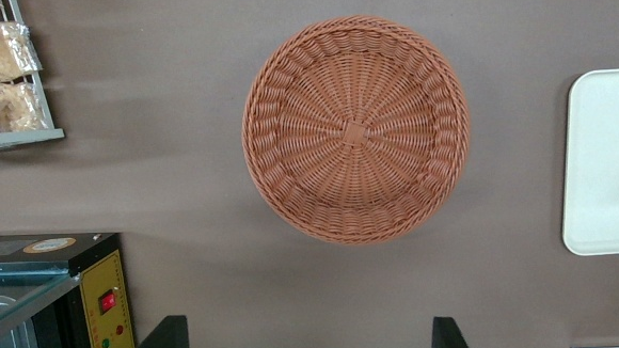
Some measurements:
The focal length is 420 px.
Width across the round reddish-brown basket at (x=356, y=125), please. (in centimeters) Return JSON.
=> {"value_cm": 29.0}
